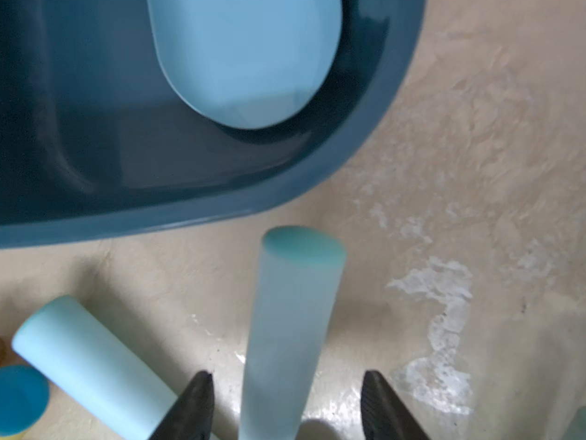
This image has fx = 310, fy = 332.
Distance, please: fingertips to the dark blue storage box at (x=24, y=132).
145 mm.
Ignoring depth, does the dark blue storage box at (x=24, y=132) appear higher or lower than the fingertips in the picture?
Higher.
